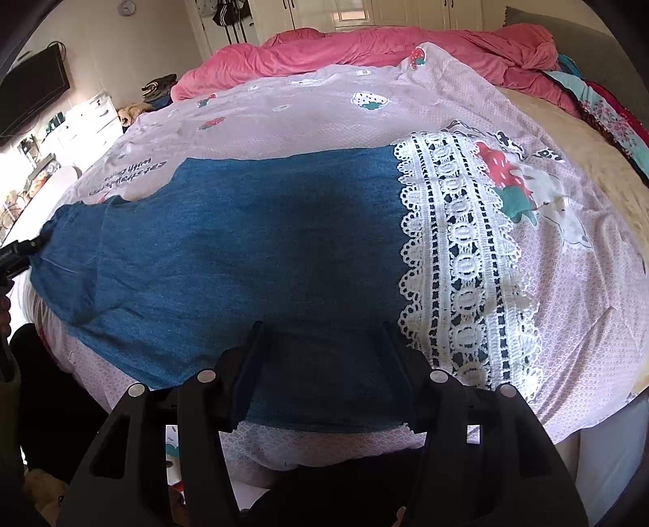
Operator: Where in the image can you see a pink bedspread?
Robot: [324, 113]
